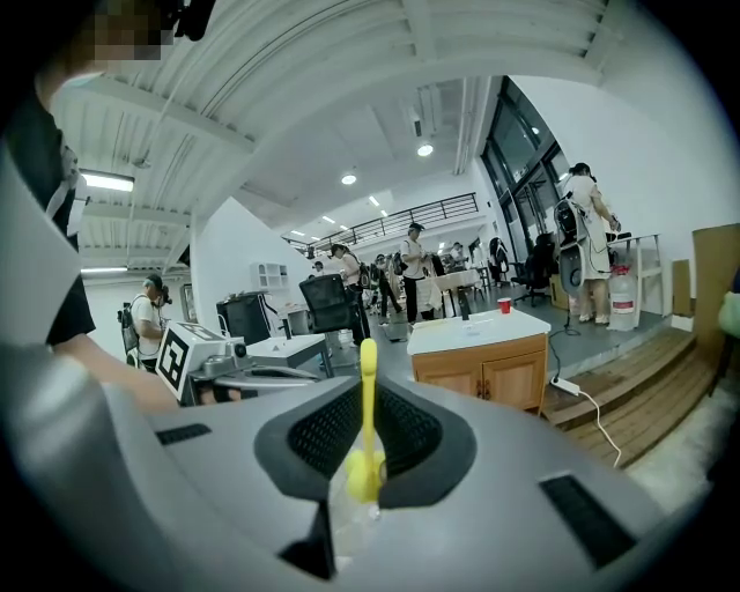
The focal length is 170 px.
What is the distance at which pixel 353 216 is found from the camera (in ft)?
24.088

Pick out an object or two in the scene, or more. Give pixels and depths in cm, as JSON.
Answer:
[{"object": "yellow brush", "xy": [367, 431], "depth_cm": 9.7}]

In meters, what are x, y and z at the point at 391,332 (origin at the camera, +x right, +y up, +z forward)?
(0.326, -0.654, 2.766)

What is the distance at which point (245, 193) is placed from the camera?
540.0cm

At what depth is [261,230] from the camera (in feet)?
12.915

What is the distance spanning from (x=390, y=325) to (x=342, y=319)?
1.620 metres

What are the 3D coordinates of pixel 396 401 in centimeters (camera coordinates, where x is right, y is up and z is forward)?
(1.3, -5.7, 8.2)

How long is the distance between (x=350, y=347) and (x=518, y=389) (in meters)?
2.101

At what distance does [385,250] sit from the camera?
6.853 metres

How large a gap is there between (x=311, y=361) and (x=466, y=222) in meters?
6.772

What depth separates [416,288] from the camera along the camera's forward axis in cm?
268.4

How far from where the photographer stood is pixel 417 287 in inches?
102.77

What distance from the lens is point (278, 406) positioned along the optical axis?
6.4 cm

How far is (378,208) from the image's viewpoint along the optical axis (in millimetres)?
7046

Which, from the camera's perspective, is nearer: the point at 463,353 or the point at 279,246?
the point at 463,353

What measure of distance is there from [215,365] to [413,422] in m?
0.208

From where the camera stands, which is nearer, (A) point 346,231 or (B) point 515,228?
(B) point 515,228

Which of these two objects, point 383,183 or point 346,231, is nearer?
point 383,183
